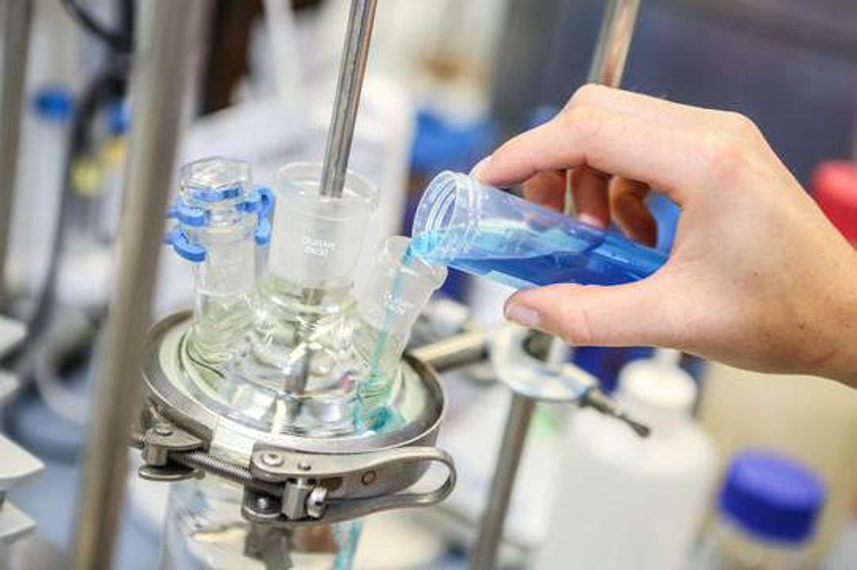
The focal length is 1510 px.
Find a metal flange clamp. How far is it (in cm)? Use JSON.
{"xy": [338, 483], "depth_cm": 47.0}
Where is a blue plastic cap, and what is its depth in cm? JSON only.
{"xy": [772, 496], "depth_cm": 77.7}
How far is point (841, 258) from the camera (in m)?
0.508
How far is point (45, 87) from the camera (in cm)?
90.8
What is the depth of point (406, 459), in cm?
47.8
